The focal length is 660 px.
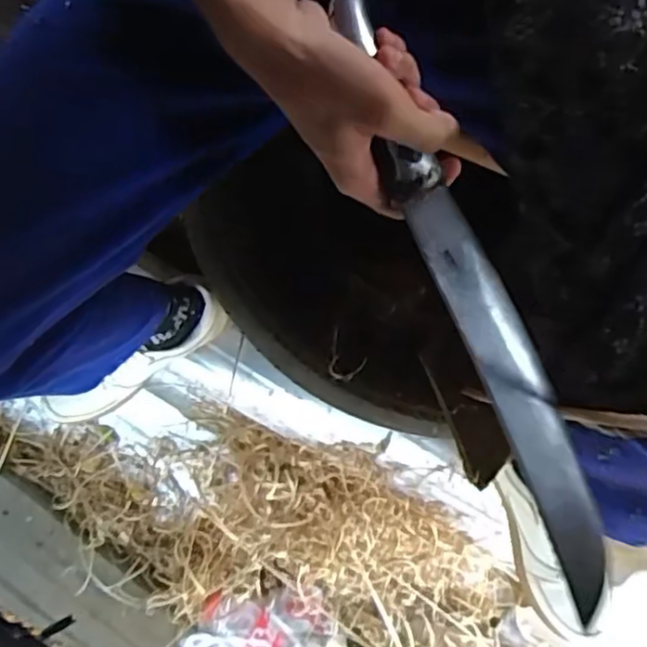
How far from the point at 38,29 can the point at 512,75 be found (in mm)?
276

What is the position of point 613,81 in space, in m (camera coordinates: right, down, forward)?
(0.147, -0.124, 0.324)

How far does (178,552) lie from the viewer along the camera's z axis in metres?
0.967

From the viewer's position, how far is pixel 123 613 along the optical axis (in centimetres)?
94.1

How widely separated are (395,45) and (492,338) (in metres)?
0.170

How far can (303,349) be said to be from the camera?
2.124 feet

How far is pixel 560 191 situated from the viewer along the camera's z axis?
1.242ft

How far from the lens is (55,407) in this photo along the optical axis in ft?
2.781

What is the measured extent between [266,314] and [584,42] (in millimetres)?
400

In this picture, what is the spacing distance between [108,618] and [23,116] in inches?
30.04

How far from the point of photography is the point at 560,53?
0.329 meters

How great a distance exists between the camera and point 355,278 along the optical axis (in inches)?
26.26

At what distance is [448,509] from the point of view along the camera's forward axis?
94.2 cm

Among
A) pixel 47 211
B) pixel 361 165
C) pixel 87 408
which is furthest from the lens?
pixel 87 408

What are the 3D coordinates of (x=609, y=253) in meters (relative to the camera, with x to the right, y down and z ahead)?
(0.160, -0.041, 0.372)

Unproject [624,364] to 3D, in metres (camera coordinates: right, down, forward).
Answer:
(0.173, 0.021, 0.390)

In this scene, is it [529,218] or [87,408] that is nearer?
[529,218]

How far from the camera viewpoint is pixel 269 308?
650 millimetres

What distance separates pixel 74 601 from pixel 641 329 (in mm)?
825

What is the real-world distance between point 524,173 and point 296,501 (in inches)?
26.10

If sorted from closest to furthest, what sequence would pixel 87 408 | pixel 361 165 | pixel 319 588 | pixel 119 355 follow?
pixel 361 165 → pixel 119 355 → pixel 87 408 → pixel 319 588

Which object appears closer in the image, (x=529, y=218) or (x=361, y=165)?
(x=361, y=165)

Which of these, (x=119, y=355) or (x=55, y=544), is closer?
(x=119, y=355)
